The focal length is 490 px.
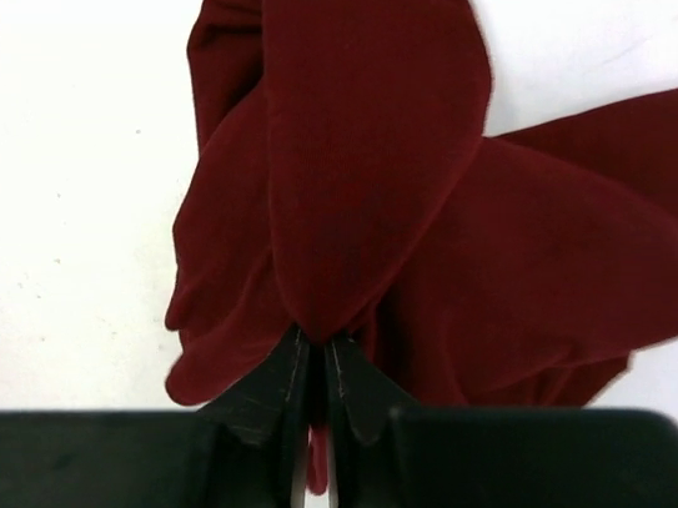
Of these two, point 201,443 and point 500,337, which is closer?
point 201,443

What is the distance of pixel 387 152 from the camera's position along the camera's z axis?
0.166 meters

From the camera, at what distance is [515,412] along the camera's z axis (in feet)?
0.113

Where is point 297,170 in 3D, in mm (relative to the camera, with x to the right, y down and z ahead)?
(-13, -27, 157)

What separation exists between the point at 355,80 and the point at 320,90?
0.013m

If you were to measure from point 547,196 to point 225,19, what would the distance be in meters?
0.158

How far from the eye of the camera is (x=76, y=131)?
23.5 cm

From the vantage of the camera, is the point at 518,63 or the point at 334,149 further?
the point at 518,63

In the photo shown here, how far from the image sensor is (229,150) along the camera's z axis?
0.190 metres

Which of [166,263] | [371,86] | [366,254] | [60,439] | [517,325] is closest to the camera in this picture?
[60,439]

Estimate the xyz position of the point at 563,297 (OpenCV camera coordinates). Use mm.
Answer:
(101, 20, 226)

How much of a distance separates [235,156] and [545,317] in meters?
0.154

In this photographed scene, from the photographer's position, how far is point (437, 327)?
0.222 meters

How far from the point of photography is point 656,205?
232 millimetres

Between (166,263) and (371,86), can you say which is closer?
(371,86)

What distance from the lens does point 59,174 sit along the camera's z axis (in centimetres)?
24.1

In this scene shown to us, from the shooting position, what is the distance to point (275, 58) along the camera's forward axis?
0.170m

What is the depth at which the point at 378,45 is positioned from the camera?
0.177 meters

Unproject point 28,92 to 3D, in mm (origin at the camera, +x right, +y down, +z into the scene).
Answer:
(-150, -78, 230)

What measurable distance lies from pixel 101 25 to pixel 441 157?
0.169m

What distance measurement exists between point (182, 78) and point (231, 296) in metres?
0.109

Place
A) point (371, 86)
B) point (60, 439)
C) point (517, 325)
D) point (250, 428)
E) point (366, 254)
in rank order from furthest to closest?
point (517, 325), point (371, 86), point (366, 254), point (250, 428), point (60, 439)

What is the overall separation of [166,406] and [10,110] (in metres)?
0.176
